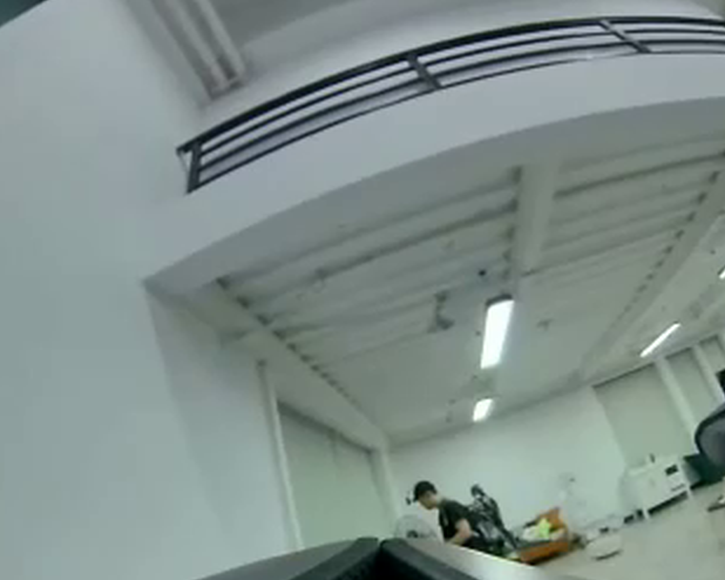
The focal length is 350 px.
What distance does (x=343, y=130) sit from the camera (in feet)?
5.471

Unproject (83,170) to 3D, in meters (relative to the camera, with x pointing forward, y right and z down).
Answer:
(1.355, -1.211, -0.577)

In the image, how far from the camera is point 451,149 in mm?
1436

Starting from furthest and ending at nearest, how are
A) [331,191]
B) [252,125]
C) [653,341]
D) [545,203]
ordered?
[653,341] > [252,125] > [545,203] > [331,191]

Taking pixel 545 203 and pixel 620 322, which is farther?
pixel 620 322

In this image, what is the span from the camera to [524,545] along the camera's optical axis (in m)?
4.125

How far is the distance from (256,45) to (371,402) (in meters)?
4.019

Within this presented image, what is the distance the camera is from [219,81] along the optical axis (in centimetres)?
307.0

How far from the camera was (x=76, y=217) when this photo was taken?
1.234 meters

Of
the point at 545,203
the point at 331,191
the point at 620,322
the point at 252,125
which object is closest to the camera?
the point at 331,191

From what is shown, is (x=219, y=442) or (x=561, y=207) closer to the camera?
(x=219, y=442)

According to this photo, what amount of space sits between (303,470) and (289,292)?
1583 millimetres

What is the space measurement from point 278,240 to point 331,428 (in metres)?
3.002

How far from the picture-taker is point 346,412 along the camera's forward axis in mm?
3911

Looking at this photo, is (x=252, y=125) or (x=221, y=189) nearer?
(x=221, y=189)

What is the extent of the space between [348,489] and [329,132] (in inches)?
139.10

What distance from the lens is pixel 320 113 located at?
2137 millimetres

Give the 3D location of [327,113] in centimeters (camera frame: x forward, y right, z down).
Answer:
(212.9, -21.2, -107.4)

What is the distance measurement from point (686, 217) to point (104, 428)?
411.9 centimetres

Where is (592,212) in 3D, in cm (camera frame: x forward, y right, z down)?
(228.1, 159.6, -60.2)

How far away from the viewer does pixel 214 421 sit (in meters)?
1.635

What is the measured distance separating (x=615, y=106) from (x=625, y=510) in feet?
19.339

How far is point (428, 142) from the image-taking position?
148.3 cm
